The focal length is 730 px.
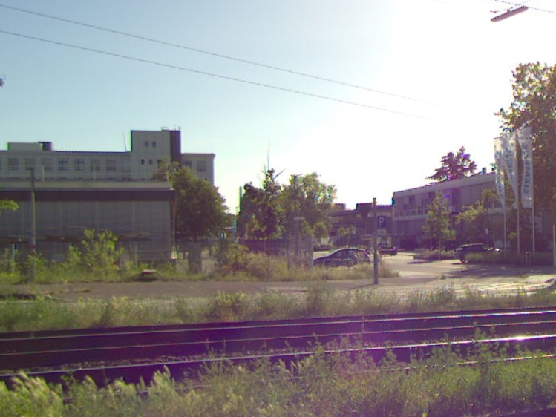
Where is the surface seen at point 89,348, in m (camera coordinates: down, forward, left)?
(1.68, 9.70, 2.26)

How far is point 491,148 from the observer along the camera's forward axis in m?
58.9

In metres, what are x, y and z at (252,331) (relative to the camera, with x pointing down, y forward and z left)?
(1.86, 11.71, 0.35)

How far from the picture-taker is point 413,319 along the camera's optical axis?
1275 cm

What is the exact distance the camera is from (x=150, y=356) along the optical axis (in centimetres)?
886

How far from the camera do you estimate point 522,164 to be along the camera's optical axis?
5375cm

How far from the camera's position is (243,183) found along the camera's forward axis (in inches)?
1359

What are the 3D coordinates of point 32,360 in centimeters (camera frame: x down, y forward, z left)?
(174, 939, 282)

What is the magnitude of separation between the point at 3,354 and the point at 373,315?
581 centimetres

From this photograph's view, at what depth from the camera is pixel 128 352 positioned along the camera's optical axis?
380 inches

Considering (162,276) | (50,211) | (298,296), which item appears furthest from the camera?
(50,211)

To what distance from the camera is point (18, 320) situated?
11.8 meters

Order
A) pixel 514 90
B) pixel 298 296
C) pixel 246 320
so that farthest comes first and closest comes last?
pixel 514 90
pixel 298 296
pixel 246 320

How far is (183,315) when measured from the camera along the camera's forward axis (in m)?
12.5

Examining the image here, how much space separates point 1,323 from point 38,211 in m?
36.2

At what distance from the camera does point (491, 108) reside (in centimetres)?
6603

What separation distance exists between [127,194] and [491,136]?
29.3m

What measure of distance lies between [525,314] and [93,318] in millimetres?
7701

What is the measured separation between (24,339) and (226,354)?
11.9 ft

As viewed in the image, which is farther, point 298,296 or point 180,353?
point 298,296

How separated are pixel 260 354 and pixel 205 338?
156 cm

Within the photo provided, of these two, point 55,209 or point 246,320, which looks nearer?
point 246,320

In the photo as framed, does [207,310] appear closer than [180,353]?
No
